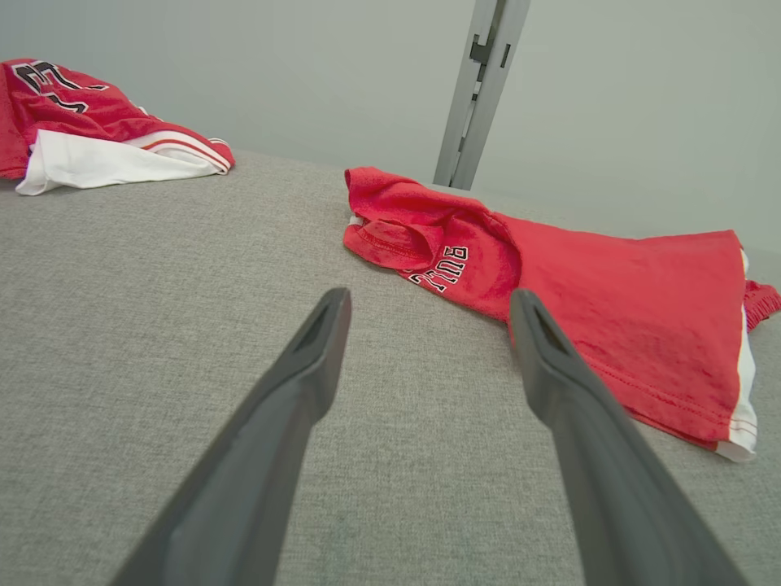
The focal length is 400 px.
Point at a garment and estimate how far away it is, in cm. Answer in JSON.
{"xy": [651, 299], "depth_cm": 23.9}
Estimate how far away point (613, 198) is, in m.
0.802
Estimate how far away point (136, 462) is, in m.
0.155
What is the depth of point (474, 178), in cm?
75.5
